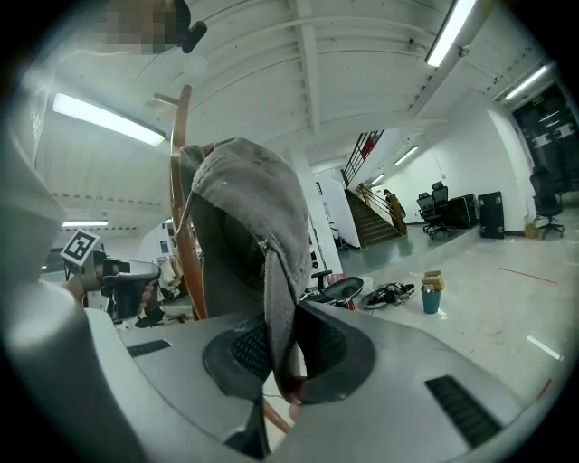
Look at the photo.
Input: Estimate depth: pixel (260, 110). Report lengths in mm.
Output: Relative to the camera, pixel (260, 110) sits at a depth of 1421 millimeters.
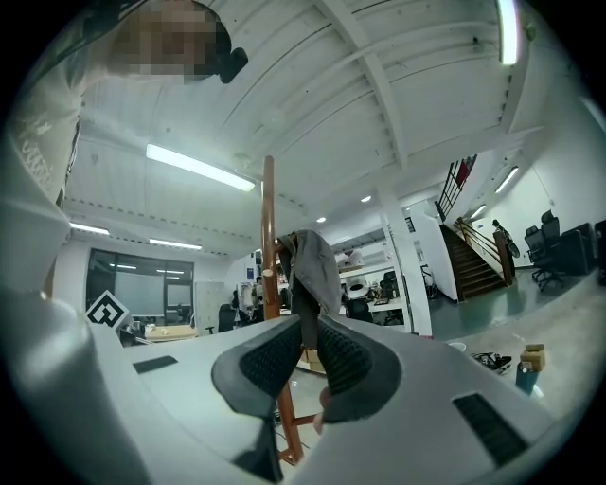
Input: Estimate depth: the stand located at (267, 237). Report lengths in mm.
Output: Relative to the camera, the stand located at (267, 237) sits at a depth of 313 millimeters.
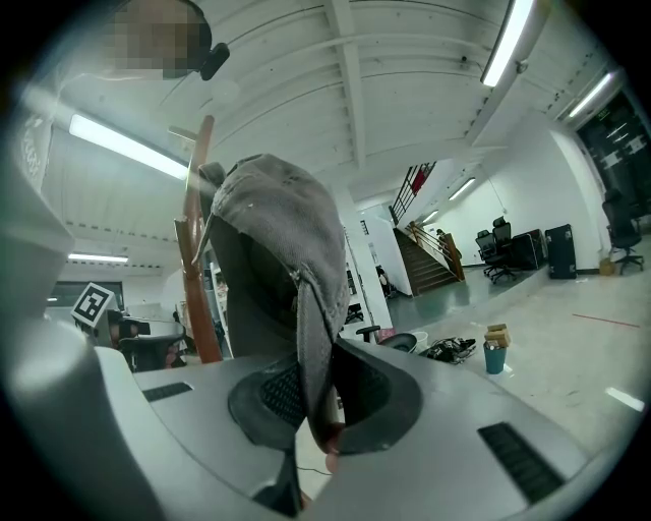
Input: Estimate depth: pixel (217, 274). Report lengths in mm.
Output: Relative to the camera, pixel (217, 274) sits at a depth of 1980 millimeters.
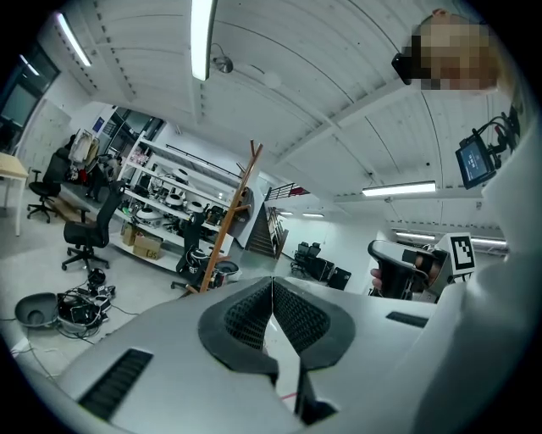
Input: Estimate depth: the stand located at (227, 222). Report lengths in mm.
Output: Relative to the camera, the stand located at (227, 222) sits at a depth of 635 millimeters.
